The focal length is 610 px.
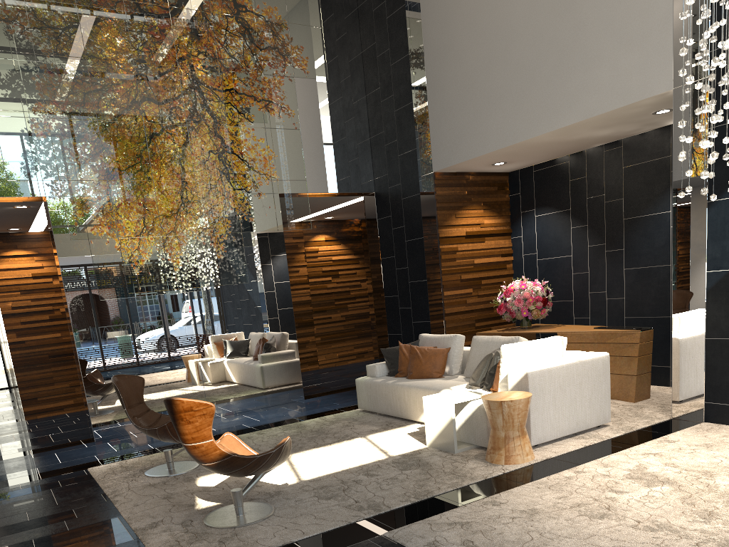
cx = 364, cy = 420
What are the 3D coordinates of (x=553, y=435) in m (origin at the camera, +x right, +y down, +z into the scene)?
(1.61, 0.12, 5.22)

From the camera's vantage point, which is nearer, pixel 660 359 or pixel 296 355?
pixel 660 359

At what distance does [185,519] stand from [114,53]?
4.88 metres

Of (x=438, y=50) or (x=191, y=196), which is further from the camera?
(x=438, y=50)

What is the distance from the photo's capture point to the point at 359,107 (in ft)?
28.3

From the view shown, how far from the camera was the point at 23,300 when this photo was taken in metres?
9.31

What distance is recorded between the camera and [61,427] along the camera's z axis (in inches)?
337

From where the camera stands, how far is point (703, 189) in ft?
11.9

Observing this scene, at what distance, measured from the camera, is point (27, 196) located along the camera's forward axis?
6.69 meters

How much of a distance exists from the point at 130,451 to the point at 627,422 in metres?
5.08

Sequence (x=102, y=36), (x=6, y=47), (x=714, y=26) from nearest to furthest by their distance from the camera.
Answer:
(x=714, y=26) < (x=6, y=47) < (x=102, y=36)

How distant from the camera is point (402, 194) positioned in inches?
330

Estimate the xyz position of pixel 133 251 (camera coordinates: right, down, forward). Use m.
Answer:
(-2.43, -1.78, 6.45)

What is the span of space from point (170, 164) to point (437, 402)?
154 inches

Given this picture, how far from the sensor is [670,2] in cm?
496

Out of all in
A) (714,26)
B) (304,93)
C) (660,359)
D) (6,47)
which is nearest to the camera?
(714,26)

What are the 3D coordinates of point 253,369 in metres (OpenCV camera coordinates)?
(-1.50, -0.70, 8.28)

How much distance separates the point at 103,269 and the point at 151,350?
1.07 metres

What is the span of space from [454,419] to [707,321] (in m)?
2.31

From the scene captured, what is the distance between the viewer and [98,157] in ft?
20.2

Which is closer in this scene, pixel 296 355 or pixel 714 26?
pixel 714 26

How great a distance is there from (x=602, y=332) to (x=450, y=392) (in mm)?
2235

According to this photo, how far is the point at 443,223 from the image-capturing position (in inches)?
312
